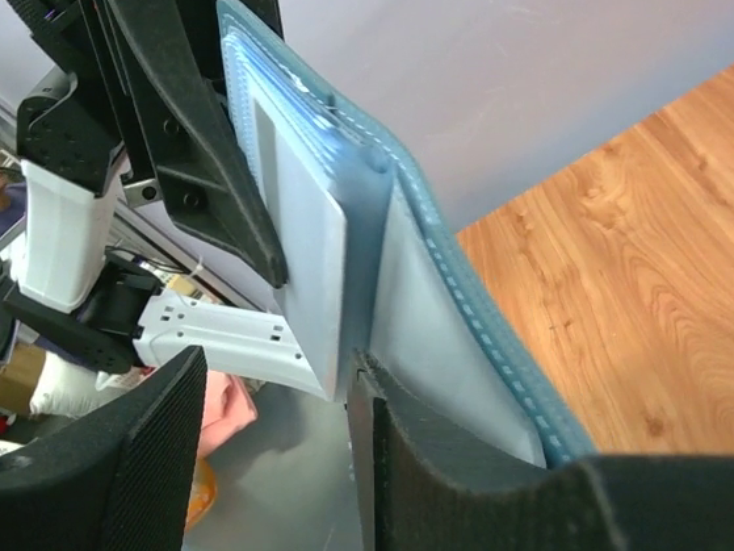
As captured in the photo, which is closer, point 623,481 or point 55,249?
point 623,481

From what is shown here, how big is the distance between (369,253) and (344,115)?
0.030m

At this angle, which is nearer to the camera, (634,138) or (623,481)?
(623,481)

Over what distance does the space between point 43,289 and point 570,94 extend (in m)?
0.593

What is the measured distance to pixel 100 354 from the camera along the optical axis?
18.82 inches

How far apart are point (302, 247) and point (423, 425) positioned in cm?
7.0

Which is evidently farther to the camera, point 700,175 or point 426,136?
point 426,136

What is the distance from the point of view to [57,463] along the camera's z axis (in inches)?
2.69

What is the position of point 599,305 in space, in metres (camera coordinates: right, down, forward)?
(0.212, 0.028, 0.548)

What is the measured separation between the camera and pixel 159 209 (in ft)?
2.412

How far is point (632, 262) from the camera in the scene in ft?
1.826

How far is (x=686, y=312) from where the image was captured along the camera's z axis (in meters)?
0.493

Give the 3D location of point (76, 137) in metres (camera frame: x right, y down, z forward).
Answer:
(-0.163, -0.078, 0.302)

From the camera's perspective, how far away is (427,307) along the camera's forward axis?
0.373 feet

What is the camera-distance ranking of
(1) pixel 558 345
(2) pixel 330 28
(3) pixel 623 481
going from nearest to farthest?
(3) pixel 623 481 < (1) pixel 558 345 < (2) pixel 330 28

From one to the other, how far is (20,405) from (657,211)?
4.125 metres

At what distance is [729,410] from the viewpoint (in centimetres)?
42.8

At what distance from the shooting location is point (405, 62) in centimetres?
64.4

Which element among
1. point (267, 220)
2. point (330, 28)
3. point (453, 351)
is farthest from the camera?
point (330, 28)

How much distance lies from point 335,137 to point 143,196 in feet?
0.442

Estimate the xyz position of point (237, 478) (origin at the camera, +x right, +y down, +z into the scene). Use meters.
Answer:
(-0.172, 0.267, 0.724)

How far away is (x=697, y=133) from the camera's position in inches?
23.68

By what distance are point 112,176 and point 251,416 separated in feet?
1.511
